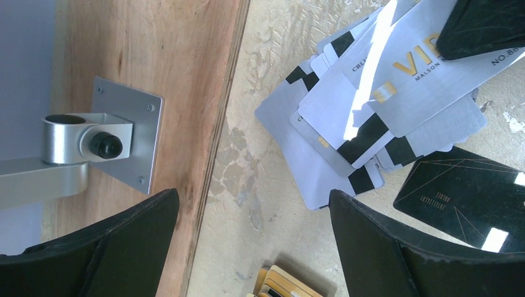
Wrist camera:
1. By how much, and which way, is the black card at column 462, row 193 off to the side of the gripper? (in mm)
right: 132
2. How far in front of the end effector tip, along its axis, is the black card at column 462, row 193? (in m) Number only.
0.010
